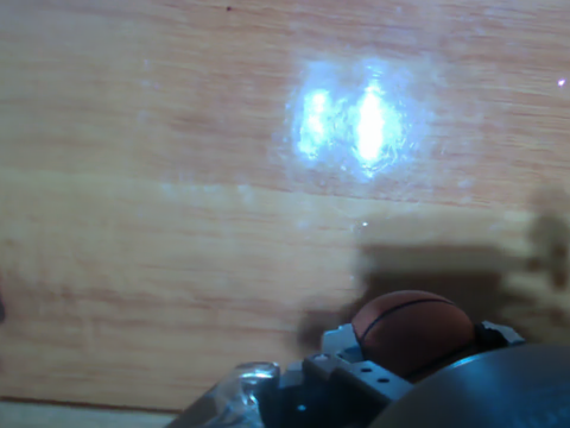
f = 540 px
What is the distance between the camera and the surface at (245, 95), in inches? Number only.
14.9
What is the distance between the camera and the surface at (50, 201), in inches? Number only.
16.0
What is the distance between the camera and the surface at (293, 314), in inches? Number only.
15.1
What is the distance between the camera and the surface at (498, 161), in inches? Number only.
14.0
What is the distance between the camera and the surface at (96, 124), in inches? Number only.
15.6
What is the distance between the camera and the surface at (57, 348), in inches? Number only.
16.2
